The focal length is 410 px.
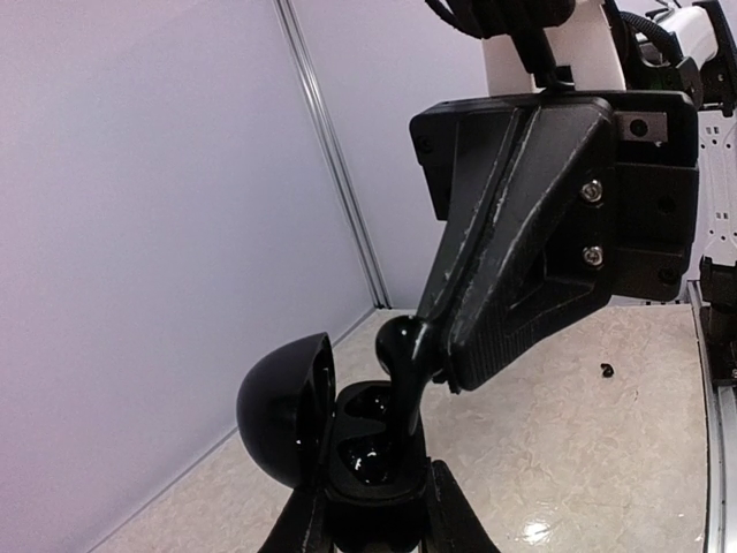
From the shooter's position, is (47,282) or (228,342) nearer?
(47,282)

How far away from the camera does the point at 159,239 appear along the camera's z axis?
24.42 inches

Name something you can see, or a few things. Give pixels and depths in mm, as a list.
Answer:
- black earbud [405, 347]: 80 mm
- charging case [371, 455]: 75 mm

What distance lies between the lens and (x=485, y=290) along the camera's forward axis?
0.265 ft

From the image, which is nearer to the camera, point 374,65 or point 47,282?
point 47,282

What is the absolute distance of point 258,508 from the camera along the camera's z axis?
0.47 m

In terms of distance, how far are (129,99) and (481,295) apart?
2.354 ft

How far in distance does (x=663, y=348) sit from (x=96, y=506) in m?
0.92

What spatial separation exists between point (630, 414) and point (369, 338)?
1.822 ft

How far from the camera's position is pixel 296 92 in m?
0.88

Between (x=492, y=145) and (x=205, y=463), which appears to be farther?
(x=205, y=463)

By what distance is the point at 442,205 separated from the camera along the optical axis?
5.98 inches

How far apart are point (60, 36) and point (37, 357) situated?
51.1 centimetres

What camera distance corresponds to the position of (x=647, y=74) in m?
0.16

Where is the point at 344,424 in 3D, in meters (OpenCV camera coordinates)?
(-0.005, 0.031, 0.082)

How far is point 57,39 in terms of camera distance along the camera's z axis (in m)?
0.44

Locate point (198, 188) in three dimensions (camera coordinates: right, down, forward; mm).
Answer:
(-309, -161, 682)

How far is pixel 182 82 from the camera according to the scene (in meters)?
0.65
